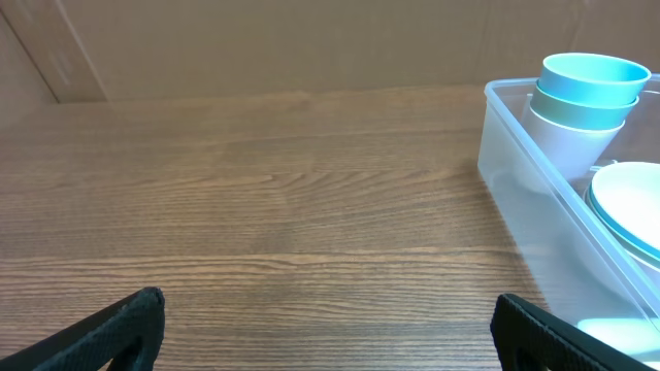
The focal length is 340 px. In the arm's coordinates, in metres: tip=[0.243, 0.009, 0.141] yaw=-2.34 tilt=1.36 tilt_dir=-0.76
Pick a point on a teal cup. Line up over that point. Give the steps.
Teal cup: pixel (573, 114)
Spot straight below the gripper: below the image
Offset right in the image ≈ 0.201 m
Offset up in the image ≈ 0.200 m
Image right, in the arm's axes = (cos(yaw), sin(yaw)) = (cos(-2.34), sin(-2.34)) = (-0.696, -0.718)
Image up, in the arm's axes = (-sin(yaw), cos(yaw)) = (0.718, -0.696)
Move = offset right × image right + offset up × image up = 0.201 × (-0.696, -0.718) + 0.200 × (0.718, -0.696) = (0.004, -0.284) m
New position = tip + move = (0.243, 0.009) + (0.004, -0.284) = (0.247, -0.275) m
Distance to move = √(0.004² + (-0.284)²) = 0.284 m
Lined up before moving (within 0.02 m)? 0.284 ≥ 0.02, so no
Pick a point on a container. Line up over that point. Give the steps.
Container: pixel (601, 295)
Spot straight below the gripper: below the image
Offset right in the image ≈ 0.157 m
Offset up in the image ≈ 0.060 m
Image right, in the arm's axes = (cos(yaw), sin(yaw)) = (cos(-2.34), sin(-2.34)) = (-0.696, -0.718)
Image up, in the arm's axes = (-sin(yaw), cos(yaw)) = (0.718, -0.696)
Move = offset right × image right + offset up × image up = 0.157 × (-0.696, -0.718) + 0.060 × (0.718, -0.696) = (-0.066, -0.154) m
New position = tip + move = (0.243, 0.009) + (-0.066, -0.154) = (0.177, -0.145) m
Distance to move = √((-0.066)² + (-0.154)²) = 0.168 m
Lined up before moving (within 0.02 m)? 0.168 ≥ 0.02, so no
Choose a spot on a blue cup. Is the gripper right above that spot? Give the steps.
Blue cup: pixel (596, 71)
Spot straight below the gripper: below the image
Offset right in the image ≈ 0.238 m
Offset up in the image ≈ 0.244 m
Image right, in the arm's axes = (cos(yaw), sin(yaw)) = (cos(-2.34), sin(-2.34)) = (-0.696, -0.718)
Image up, in the arm's axes = (-sin(yaw), cos(yaw)) = (0.718, -0.696)
Move = offset right × image right + offset up × image up = 0.238 × (-0.696, -0.718) + 0.244 × (0.718, -0.696) = (0.010, -0.341) m
New position = tip + move = (0.243, 0.009) + (0.010, -0.341) = (0.253, -0.332) m
Distance to move = √(0.010² + (-0.341)²) = 0.341 m
Lined up (within 0.02 m)? 0.341 ≥ 0.02, so no
